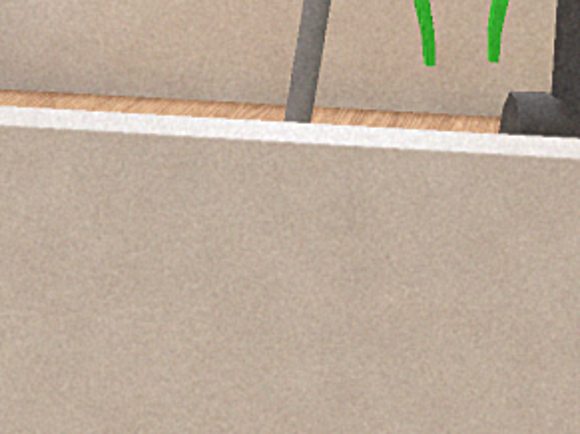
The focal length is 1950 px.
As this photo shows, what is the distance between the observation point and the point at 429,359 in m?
0.382

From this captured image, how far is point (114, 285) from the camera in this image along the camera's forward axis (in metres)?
0.387

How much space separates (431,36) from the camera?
1443 mm

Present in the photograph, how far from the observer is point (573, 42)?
681 millimetres

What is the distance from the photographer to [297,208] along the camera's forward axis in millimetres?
378

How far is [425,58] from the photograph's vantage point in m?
1.451
